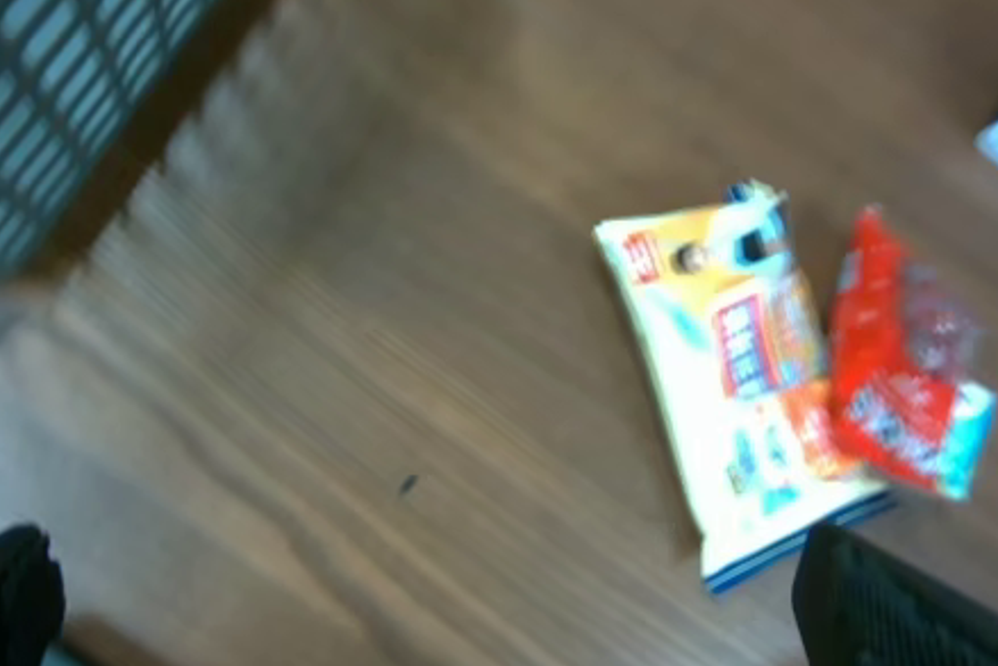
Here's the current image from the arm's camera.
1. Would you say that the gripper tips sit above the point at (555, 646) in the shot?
Yes.
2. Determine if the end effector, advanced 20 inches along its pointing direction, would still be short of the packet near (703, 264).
No.
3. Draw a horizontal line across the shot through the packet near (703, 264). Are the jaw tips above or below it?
Below.
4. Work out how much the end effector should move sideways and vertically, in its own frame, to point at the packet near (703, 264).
156 millimetres right, then 93 millimetres down.
